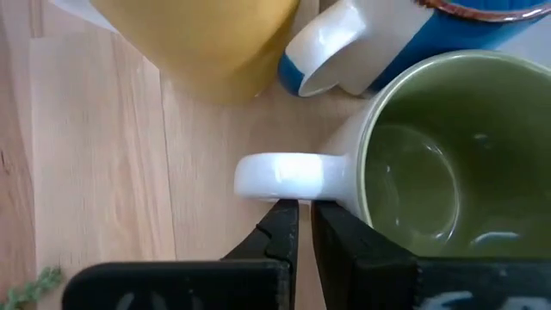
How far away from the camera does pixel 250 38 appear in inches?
4.20

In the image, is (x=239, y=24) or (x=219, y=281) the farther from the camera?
(x=239, y=24)

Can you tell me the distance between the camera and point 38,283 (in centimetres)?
19.3

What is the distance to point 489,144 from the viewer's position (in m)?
0.146

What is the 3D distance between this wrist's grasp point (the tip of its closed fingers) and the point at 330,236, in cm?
3.3

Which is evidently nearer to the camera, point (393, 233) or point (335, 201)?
point (335, 201)

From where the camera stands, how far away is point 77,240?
0.660 ft

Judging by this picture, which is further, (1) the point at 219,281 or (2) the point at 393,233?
(2) the point at 393,233

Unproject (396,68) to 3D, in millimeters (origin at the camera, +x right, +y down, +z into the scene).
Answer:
(50, -38, 120)

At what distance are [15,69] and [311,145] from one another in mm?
242

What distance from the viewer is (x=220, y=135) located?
22.0 centimetres

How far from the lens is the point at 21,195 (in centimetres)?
20.4

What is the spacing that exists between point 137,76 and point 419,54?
208mm

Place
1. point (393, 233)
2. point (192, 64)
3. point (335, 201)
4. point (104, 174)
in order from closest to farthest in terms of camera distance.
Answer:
point (335, 201)
point (192, 64)
point (393, 233)
point (104, 174)

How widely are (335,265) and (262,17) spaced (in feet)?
0.276

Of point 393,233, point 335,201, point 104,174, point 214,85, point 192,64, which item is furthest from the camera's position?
point 104,174

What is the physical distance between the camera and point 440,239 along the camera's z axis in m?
0.181

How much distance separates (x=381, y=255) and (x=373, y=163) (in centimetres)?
14.3

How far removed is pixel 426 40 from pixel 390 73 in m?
0.027

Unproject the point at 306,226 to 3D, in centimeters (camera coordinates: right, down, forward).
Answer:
(1.9, 5.1, 20.3)

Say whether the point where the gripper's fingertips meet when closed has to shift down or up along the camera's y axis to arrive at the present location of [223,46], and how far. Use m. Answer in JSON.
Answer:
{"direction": "up", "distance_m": 0.060}

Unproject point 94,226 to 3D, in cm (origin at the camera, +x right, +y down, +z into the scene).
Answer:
(-13.7, 5.2, 20.3)

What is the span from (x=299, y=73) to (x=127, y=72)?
0.593 feet

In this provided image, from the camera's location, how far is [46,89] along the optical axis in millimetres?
219

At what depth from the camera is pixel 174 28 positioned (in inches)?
3.71

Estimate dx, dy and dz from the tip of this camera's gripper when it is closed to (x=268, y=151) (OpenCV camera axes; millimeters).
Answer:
(-20, -22, 111)

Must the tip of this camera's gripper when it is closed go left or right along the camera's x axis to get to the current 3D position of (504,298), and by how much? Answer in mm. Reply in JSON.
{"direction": "right", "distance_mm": 19}
